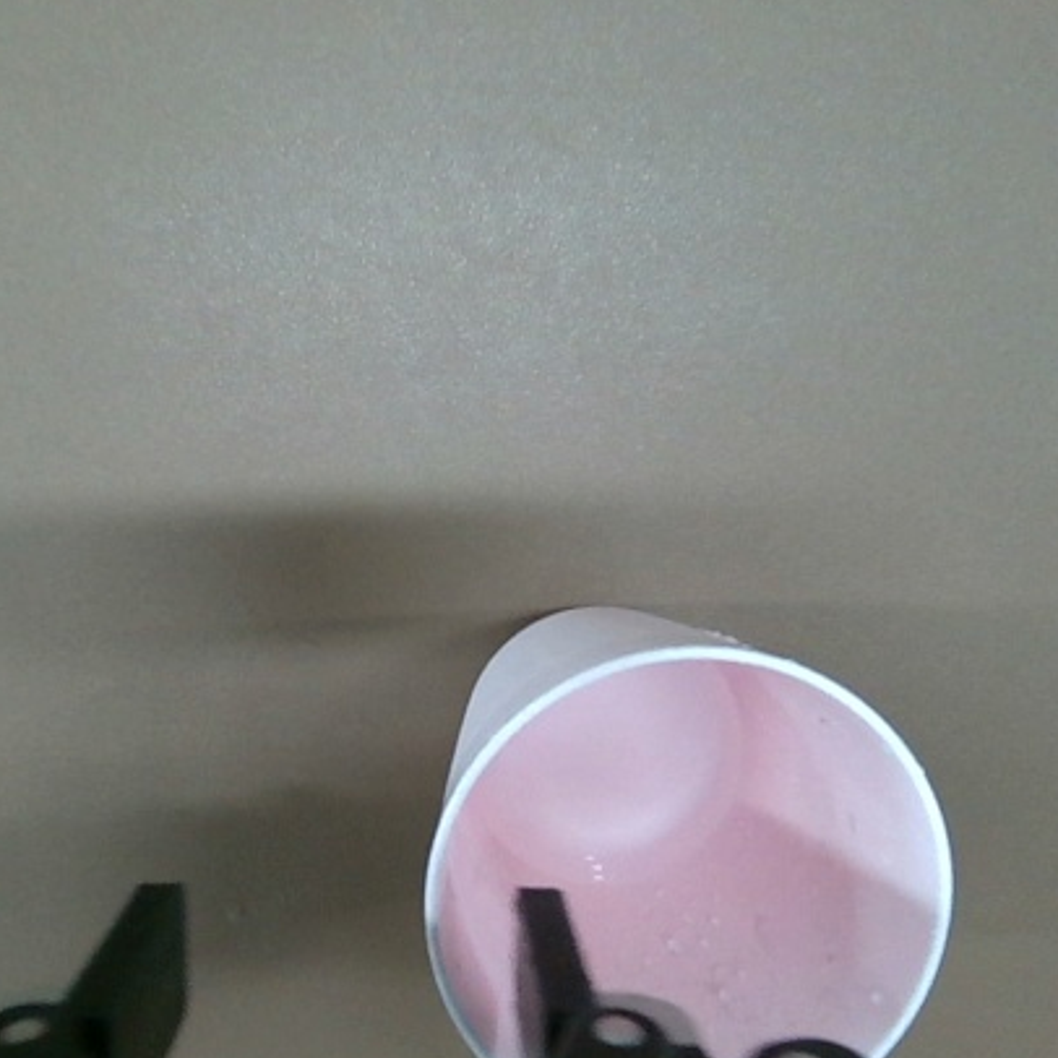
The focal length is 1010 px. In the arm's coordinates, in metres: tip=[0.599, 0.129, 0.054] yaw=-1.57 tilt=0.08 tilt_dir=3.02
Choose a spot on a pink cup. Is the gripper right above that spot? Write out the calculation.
Pink cup: at (736, 832)
Spot straight below the gripper: (368, 794)
Offset right in the image ≈ 0.074 m
Offset up in the image ≈ 0.002 m
Image right, in the arm's axes = (cos(yaw), sin(yaw)) = (cos(-1.57), sin(-1.57)) = (0.001, -1.000)
Image up, in the arm's axes = (-sin(yaw), cos(yaw)) = (1.000, 0.001)
Move = offset right × image right + offset up × image up = 0.074 × (0.001, -1.000) + 0.002 × (1.000, 0.001) = (0.002, -0.074) m
Goal = tip + move = (0.599, 0.129) + (0.002, -0.074) = (0.601, 0.055) m
Length of the move = √(0.002² + (-0.074)²) = 0.074 m
Lined up (within 0.02 m)? 0.074 ≥ 0.02, so no
